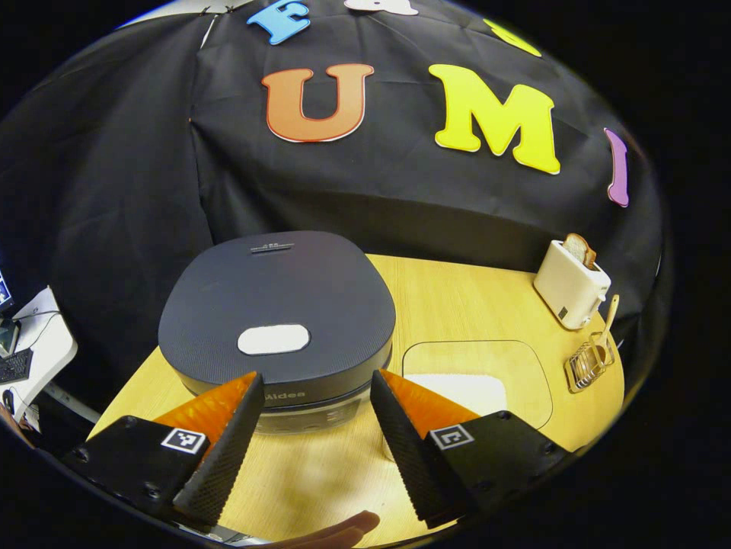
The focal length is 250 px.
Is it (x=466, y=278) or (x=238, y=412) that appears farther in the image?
(x=466, y=278)

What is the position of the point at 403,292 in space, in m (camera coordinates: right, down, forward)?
(0.087, 0.045, 0.535)

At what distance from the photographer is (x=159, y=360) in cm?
28.1

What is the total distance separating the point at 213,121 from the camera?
49.0 centimetres

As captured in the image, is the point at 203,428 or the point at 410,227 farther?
the point at 410,227

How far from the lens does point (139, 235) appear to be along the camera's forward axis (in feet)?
1.642

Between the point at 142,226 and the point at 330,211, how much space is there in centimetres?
60.5

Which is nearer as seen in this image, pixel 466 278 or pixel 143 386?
pixel 143 386

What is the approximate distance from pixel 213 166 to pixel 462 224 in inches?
29.96

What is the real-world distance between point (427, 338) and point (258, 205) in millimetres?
608

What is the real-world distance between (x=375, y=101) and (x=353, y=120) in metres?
0.082

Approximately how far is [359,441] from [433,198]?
56.2cm

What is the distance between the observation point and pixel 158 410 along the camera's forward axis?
20.2 cm

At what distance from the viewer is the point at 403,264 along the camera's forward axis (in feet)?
2.128

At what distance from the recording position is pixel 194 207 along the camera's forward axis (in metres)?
0.635

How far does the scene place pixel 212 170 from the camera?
0.595 m

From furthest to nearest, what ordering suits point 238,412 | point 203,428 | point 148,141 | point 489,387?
point 148,141
point 489,387
point 238,412
point 203,428

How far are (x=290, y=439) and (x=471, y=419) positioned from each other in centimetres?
26.3

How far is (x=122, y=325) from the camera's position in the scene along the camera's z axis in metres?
0.505

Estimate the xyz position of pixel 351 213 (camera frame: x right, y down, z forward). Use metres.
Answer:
(-0.032, -0.180, 0.608)

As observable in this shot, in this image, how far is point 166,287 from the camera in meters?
0.634

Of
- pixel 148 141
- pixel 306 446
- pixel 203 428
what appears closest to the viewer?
pixel 203 428

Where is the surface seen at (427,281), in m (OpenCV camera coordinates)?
(0.152, 0.019, 0.576)
